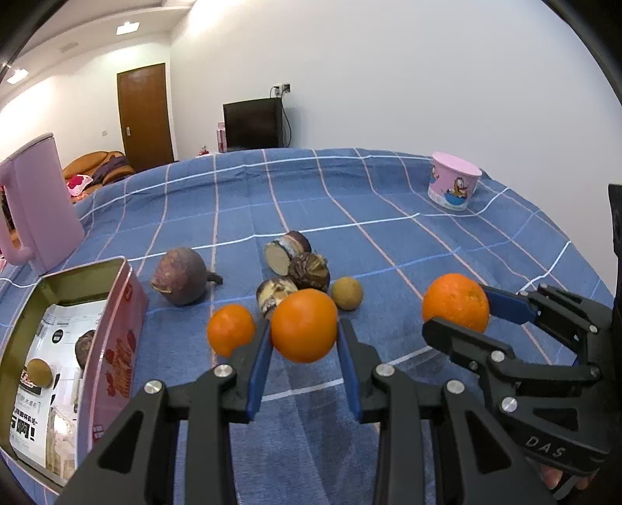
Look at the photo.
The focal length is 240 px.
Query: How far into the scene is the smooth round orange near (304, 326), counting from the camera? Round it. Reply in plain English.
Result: 11 cm, roughly.
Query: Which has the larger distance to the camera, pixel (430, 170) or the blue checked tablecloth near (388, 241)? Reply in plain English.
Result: My answer is pixel (430, 170).
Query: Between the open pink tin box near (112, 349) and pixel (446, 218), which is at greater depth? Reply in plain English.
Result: Farther: pixel (446, 218)
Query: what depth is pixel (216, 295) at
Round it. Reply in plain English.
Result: Around 20 cm.
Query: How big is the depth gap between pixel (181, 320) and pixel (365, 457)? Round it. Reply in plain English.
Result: Roughly 8 cm.
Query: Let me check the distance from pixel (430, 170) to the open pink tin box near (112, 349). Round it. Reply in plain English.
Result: Around 57 cm, point to point.
